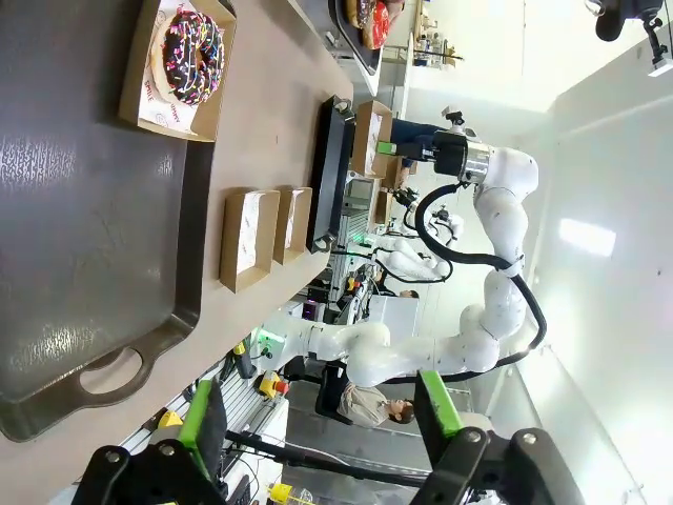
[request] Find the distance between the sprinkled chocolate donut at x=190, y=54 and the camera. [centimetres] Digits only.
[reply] 28.9
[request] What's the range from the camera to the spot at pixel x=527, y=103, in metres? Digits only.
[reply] 3.757
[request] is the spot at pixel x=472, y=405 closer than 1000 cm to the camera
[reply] Yes
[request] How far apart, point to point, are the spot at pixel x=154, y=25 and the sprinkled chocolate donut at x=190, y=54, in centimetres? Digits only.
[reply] 4.8
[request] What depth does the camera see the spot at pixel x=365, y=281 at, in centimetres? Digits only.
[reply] 324.4
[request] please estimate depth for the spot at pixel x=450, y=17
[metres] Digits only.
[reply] 3.656
